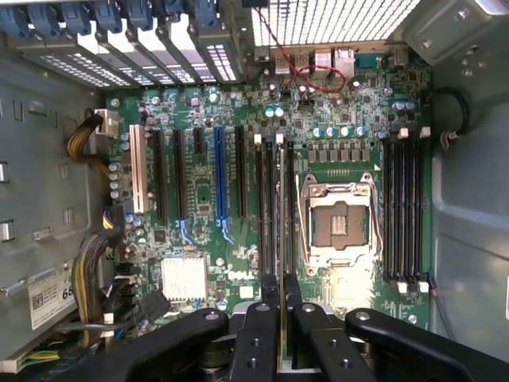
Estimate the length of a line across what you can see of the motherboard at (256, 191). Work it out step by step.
True size: about 31.7 cm
Opposite edges: (110, 191), (429, 191)
Apparent size = 429 - 110 = 319 px
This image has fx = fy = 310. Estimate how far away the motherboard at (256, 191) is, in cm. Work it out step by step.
Distance from the camera = focal length * true size / apparent size = 310 * 31.7 / 319 = 30.8 cm
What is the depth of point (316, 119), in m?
0.307
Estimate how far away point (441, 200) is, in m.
0.295
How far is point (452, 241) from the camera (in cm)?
27.6
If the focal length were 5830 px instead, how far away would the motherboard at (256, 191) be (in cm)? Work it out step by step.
Distance from the camera = focal length * true size / apparent size = 5830 * 31.7 / 319 = 579.3 cm
